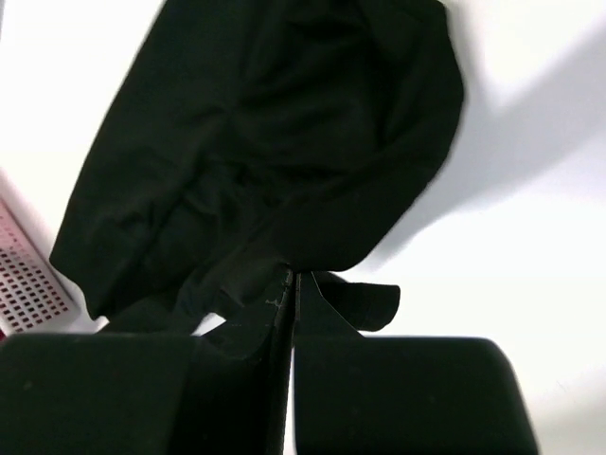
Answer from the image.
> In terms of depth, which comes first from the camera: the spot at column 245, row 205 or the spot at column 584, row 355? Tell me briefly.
The nearer one is the spot at column 584, row 355.
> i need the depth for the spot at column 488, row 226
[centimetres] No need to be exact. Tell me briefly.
Around 25 centimetres.
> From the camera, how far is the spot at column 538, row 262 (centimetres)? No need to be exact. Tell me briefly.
24 centimetres.
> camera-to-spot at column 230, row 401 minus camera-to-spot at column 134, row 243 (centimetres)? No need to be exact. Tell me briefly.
Roughly -38 centimetres.
